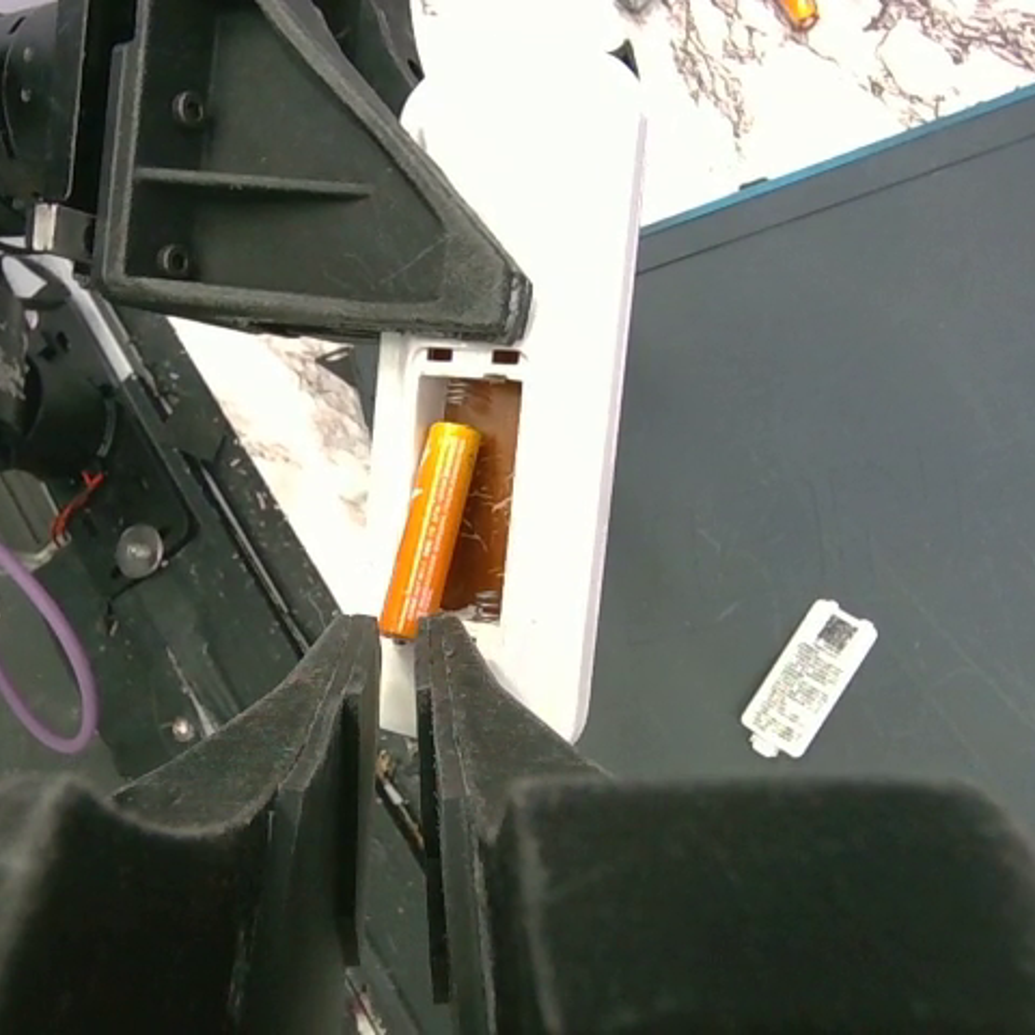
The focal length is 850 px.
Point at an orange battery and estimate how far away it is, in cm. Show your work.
Location: (453, 443)
Endpoints: (403, 640), (458, 422)
Size in the image = sqrt((458 - 403)^2 + (640 - 422)^2) = 225 px
True size ≈ 4.2 cm
Depth = focal length * true size / size in the image = 850 * 4.2 / 225 = 15.9 cm
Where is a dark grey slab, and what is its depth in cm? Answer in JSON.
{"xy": [870, 397], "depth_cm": 32.1}
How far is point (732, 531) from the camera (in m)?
0.331
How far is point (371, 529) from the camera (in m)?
0.169
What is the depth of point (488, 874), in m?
0.043
